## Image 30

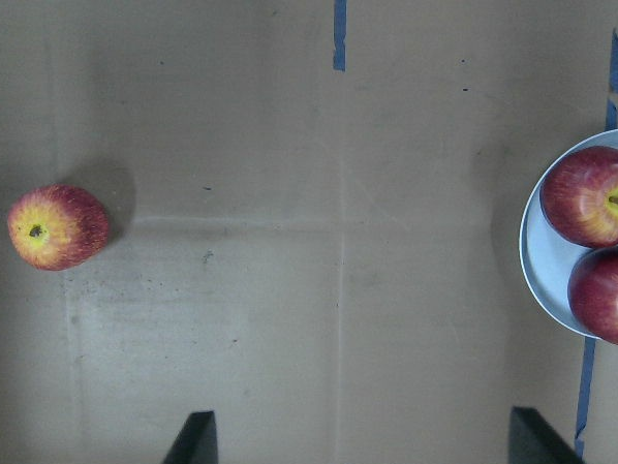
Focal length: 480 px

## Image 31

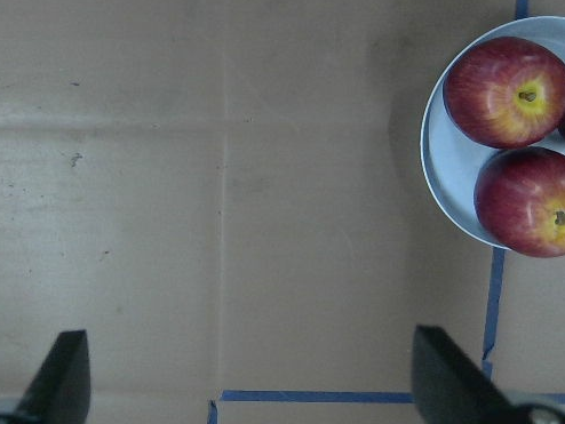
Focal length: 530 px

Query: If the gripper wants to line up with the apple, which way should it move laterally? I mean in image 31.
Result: Right.
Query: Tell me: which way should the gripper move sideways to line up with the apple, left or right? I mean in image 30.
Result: Left.
